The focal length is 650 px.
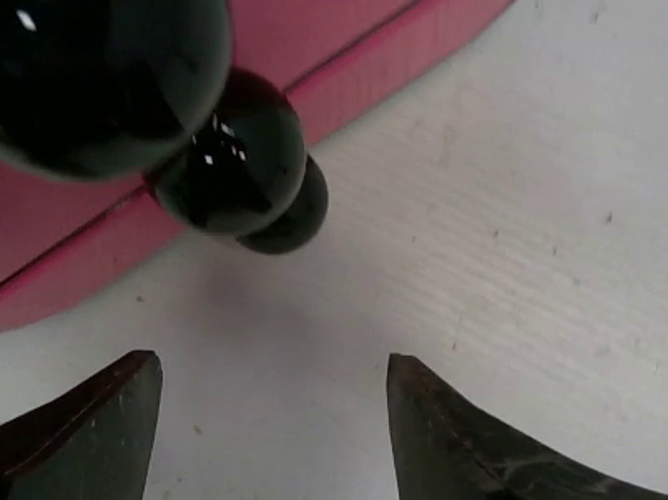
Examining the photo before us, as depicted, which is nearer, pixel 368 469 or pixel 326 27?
pixel 326 27

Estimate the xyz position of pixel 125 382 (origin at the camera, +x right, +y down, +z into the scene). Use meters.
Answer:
(-0.039, 0.025, 0.120)

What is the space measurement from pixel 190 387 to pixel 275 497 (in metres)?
0.05

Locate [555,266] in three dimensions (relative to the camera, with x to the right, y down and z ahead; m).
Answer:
(0.069, 0.006, 0.209)

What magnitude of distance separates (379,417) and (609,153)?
0.361ft

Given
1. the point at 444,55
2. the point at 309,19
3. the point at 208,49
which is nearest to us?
the point at 208,49

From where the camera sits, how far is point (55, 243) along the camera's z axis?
0.15 metres

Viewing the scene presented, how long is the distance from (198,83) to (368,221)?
14.4 cm

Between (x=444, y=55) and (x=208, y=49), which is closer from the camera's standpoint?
(x=208, y=49)

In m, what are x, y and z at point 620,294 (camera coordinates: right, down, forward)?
(0.089, 0.014, 0.208)

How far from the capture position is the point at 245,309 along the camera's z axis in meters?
0.21

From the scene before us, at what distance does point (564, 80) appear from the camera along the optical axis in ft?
0.70

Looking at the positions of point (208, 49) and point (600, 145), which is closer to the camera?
point (208, 49)

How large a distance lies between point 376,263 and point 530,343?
0.179ft

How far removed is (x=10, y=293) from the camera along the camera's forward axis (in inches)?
6.31

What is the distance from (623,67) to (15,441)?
20.3 cm

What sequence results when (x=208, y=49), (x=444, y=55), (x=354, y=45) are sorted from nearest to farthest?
(x=208, y=49), (x=354, y=45), (x=444, y=55)

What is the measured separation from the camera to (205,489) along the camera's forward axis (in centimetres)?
20.9

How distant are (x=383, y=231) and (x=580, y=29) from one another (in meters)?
0.09

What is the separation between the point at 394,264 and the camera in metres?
0.21

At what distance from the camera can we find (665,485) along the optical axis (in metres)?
0.20

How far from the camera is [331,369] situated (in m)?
0.21

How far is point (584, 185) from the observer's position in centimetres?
21.1
